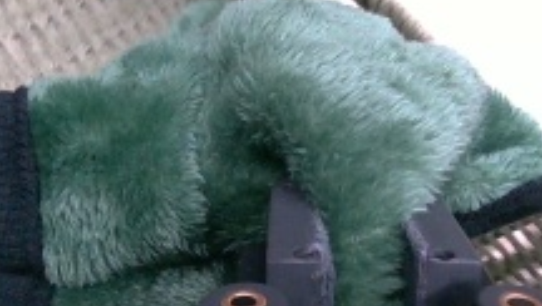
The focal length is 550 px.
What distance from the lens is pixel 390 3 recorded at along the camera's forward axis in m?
0.192

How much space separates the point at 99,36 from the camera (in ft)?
0.982

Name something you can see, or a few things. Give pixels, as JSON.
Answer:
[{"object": "garment", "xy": [294, 134]}]

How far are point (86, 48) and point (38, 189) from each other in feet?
0.646

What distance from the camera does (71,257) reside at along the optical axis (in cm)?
11.0

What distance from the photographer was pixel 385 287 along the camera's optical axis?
8.3cm

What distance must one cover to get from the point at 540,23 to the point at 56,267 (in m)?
0.343

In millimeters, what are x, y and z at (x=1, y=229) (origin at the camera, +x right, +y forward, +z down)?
(-53, 110, 15)

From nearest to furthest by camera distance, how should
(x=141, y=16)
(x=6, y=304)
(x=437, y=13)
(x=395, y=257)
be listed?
(x=395, y=257) < (x=6, y=304) < (x=141, y=16) < (x=437, y=13)

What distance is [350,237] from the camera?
0.285 feet

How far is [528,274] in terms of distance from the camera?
0.710ft

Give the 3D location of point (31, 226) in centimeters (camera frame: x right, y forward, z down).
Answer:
(-4.8, 11.1, 1.5)

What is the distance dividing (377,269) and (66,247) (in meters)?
0.064

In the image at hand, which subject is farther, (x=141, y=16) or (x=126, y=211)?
(x=141, y=16)

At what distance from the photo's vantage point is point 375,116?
0.092 metres

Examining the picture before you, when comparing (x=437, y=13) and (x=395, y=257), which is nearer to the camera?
(x=395, y=257)

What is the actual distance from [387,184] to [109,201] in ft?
0.188

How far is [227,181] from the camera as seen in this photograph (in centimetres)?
10.6
